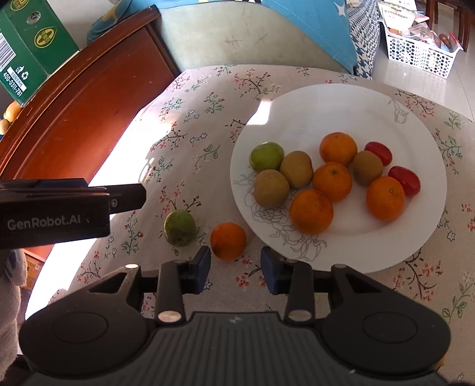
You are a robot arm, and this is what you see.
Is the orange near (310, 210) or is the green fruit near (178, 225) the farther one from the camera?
the green fruit
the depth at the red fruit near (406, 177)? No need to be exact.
13 centimetres
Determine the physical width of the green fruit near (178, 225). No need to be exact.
3 centimetres
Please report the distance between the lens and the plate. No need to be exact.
14 centimetres
